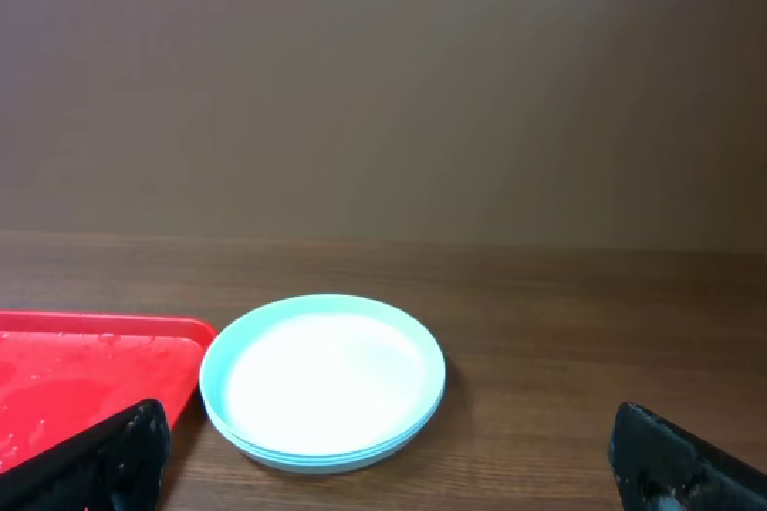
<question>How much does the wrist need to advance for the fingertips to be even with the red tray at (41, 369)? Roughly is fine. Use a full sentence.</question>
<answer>Along the gripper's pointing direction, the red tray lies ahead of the fingertips by 22 cm.</answer>
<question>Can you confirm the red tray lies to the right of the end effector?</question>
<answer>nope</answer>
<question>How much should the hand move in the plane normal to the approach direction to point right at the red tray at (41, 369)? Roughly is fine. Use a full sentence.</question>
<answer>The in-plane displacement from the gripper axis to the red tray at (41, 369) amounts to 28 cm to the left and 17 cm down.</answer>
